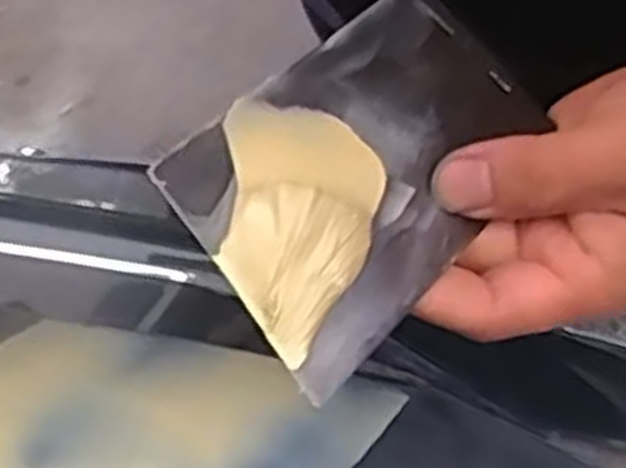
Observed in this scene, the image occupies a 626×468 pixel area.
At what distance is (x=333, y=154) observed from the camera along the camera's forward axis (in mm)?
290

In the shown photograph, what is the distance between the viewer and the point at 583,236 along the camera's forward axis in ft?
0.955

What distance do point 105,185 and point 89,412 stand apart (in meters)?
0.396

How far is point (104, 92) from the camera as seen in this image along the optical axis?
53.31 inches

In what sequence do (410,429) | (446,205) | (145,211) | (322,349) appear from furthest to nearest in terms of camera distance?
(145,211)
(410,429)
(446,205)
(322,349)

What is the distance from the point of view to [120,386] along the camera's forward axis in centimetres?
34.3

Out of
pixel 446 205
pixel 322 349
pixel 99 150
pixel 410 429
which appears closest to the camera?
pixel 322 349

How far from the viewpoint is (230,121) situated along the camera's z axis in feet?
0.921

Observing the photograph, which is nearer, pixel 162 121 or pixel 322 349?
pixel 322 349

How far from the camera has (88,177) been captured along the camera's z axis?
71.3 cm

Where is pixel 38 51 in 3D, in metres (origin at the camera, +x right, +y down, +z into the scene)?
(-0.357, -0.238, 1.355)

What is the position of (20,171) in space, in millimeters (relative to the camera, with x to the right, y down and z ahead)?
(-200, -43, 715)

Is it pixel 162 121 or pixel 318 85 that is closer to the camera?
pixel 318 85

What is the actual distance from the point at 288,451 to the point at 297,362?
79mm

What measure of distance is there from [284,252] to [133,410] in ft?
0.351

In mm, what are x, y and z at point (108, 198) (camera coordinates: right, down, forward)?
(-139, -24, 706)

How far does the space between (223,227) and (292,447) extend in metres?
0.096

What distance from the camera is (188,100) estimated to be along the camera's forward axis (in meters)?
1.369

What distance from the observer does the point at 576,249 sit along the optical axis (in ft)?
0.952

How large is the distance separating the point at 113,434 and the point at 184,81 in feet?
3.556

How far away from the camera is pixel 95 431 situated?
0.323 m

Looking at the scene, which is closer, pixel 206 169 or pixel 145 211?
pixel 206 169

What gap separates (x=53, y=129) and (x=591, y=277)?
3.746ft
